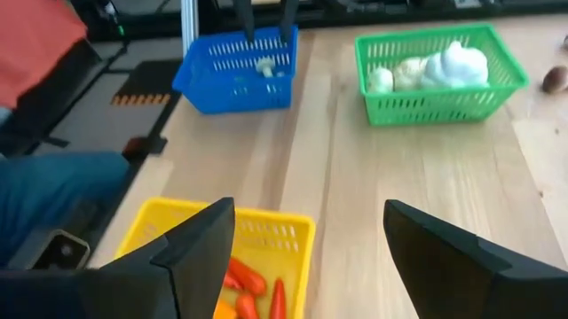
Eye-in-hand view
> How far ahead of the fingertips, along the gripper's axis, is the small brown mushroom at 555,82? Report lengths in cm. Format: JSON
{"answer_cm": 22.8}
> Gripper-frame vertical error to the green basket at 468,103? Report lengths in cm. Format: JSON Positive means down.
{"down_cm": -0.9}
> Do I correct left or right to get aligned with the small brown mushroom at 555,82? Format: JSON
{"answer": "right"}
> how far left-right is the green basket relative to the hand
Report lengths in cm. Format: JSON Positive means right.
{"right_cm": 17.4}
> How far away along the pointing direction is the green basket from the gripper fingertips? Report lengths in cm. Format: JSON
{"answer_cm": 19.4}
